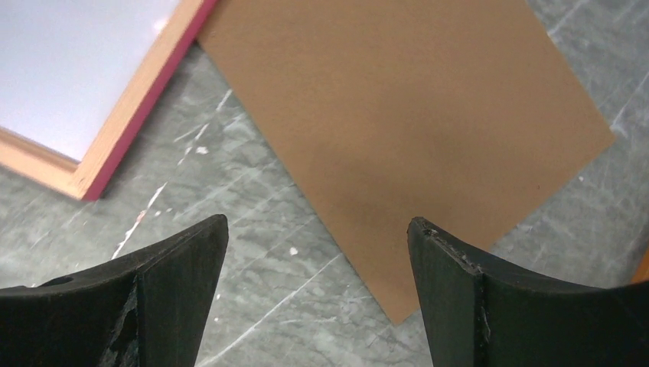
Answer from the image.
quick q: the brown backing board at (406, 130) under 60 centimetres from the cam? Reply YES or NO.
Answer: YES.
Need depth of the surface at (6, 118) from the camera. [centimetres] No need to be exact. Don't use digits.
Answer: Twenty-four centimetres.
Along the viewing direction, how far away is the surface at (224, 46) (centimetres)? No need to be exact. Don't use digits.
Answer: Twenty-eight centimetres.
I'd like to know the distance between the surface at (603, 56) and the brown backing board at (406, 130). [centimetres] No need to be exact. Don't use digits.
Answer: Twenty-five centimetres.
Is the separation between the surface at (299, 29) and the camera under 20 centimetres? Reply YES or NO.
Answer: NO.
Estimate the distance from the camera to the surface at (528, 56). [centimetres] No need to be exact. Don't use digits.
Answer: Thirty-four centimetres.
